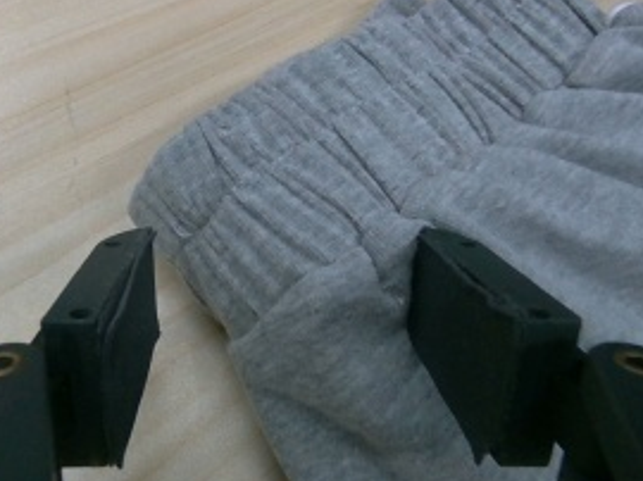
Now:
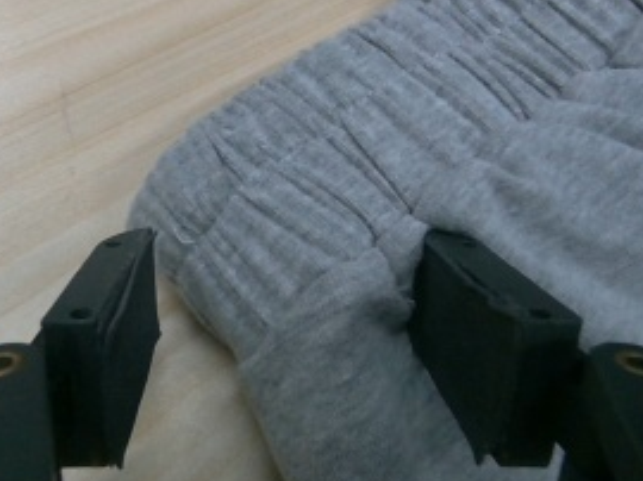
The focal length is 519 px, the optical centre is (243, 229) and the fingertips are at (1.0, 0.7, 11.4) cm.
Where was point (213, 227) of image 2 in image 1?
[207, 225]
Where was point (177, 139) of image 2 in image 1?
[174, 134]
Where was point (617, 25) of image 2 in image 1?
[572, 47]
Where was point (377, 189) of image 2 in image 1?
[365, 188]
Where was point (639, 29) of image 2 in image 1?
[590, 53]
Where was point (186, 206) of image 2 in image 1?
[182, 204]
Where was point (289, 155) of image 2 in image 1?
[281, 157]
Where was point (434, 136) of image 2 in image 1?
[418, 149]
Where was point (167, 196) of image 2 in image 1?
[165, 192]
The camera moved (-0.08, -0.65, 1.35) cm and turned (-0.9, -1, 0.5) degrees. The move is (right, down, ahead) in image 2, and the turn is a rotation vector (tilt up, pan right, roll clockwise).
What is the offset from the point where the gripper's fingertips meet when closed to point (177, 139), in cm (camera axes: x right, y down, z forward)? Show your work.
Match in image 1: (174, 134)
Lens distortion: small
With the camera's turn undone = (174, 134) rotated by (0.9, 1, -0.5) degrees = (182, 126)
Parallax in y = 126 - 139 = -13 px
Pixels from centre = 126 - 229 = -103 px
Depth = (focal length × move down - pixels from centre × move ahead) / parallax = (519 × (-0.65) - (-103) × 1.35) / (-13) = (-337.35 - (-139.05)) / (-13) = -198.3 / (-13) = 15.3 cm
Right of the camera = (x - centre x) × depth / focal length = (177 - 243) × 15.3 / 519 = -1.9 cm
Down from the camera = (y - centre y) × depth / focal length = (139 - 229) × 15.3 / 519 = -2.7 cm
Offset = (right, down, depth) - fingertips = (-1.9, -2.7, 15.3) - (1.0, 0.7, 11.4) = (-2.9, -3.4, 3.9) cm
Would the fingertips close on that exact spot? no
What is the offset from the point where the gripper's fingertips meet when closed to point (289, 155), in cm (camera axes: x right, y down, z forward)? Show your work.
Match in image 1: (281, 157)
Lens distortion: small
With the camera's turn undone = (281, 157) rotated by (0.9, 1, -0.5) degrees = (290, 148)
Parallax in y = 148 - 155 = -7 px, too small to triangulate
Estimated depth ≈ 13.7 cm
Right of the camera = (x - centre x) × depth / focal length = (289 - 243) × 13.7 / 519 = 1.2 cm
Down from the camera = (y - centre y) × depth / focal length = (155 - 229) × 13.7 / 519 = -2.0 cm
Offset = (right, down, depth) - fingertips = (1.2, -2.0, 13.7) - (1.0, 0.7, 11.4) = (0.2, -2.7, 2.3) cm
Would the fingertips close on that exact spot? no
